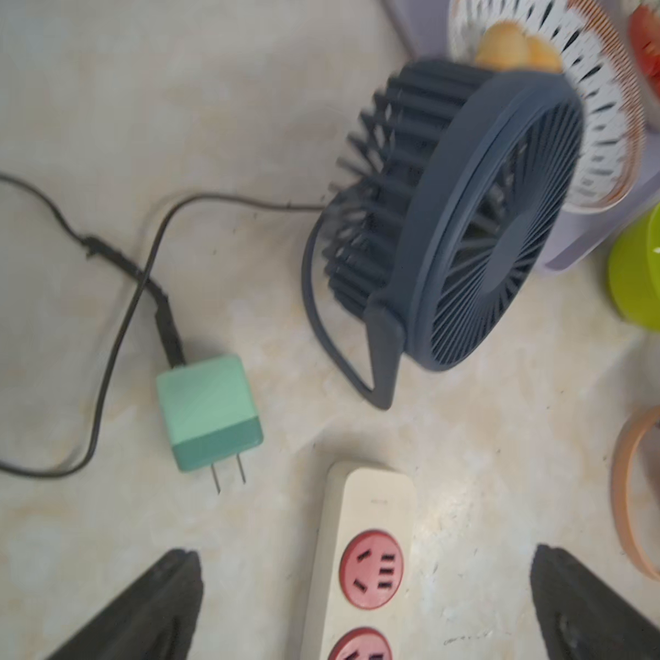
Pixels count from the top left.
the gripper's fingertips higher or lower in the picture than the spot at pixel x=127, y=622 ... higher
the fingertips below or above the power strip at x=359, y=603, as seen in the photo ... above
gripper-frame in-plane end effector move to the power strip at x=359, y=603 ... right by 0.003 m, down by 0.109 m
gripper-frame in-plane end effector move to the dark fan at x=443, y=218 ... right by 0.030 m, up by 0.068 m
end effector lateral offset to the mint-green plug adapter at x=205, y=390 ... left by 0.071 m
